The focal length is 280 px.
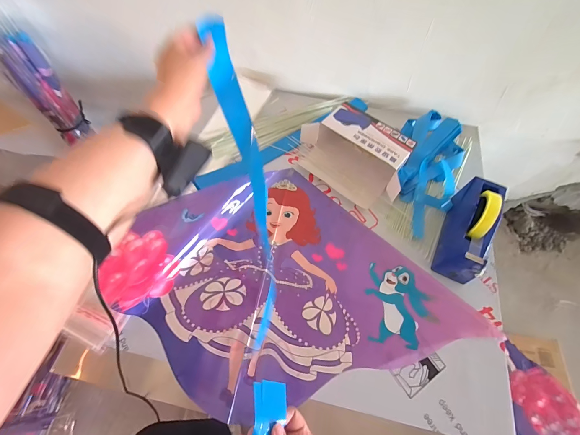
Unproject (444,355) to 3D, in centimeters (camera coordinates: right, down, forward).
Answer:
(28.1, 25.1, 51.1)

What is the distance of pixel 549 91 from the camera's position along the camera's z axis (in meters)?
0.687

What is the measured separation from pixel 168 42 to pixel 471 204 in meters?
0.588

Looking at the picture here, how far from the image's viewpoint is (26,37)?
756 mm

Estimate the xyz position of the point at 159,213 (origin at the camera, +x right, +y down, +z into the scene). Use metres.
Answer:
(-0.275, -0.008, 0.594)

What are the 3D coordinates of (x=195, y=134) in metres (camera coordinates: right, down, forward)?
(-0.238, -0.209, 0.709)

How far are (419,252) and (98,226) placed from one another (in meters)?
0.571

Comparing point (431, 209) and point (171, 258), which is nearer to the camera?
point (171, 258)

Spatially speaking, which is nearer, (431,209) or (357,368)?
(357,368)

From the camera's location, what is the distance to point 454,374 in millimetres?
497

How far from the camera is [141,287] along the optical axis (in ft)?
1.739

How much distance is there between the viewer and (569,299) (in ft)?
3.253

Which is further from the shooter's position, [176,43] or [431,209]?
[431,209]

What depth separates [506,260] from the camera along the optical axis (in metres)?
1.039

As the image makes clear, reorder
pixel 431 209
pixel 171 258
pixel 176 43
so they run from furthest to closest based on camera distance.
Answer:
pixel 431 209
pixel 171 258
pixel 176 43

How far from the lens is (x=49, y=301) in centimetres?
21.0

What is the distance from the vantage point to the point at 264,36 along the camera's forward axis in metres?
0.754

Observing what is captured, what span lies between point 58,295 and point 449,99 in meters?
0.895

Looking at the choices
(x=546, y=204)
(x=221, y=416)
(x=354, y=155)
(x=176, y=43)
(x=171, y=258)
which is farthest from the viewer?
(x=546, y=204)

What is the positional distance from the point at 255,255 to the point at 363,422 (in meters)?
0.628

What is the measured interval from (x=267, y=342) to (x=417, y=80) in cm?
72.5

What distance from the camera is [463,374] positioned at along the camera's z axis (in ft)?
1.634

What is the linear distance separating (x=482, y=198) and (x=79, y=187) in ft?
2.094
